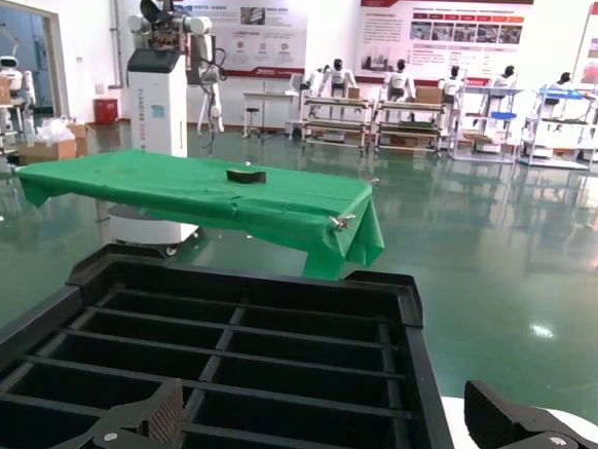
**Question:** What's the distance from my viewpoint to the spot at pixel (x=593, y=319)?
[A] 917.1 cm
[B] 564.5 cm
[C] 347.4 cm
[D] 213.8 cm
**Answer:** [D]

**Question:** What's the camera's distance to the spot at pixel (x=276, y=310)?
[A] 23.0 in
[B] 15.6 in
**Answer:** [B]

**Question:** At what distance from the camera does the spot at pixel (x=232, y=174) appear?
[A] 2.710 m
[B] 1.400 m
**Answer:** [B]

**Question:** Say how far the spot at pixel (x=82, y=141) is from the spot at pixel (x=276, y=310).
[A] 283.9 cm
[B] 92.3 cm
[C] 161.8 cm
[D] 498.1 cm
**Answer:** [D]

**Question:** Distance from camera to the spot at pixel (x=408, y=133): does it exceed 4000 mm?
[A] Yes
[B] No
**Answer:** [A]

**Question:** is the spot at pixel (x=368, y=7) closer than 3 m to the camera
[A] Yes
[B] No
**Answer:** [B]

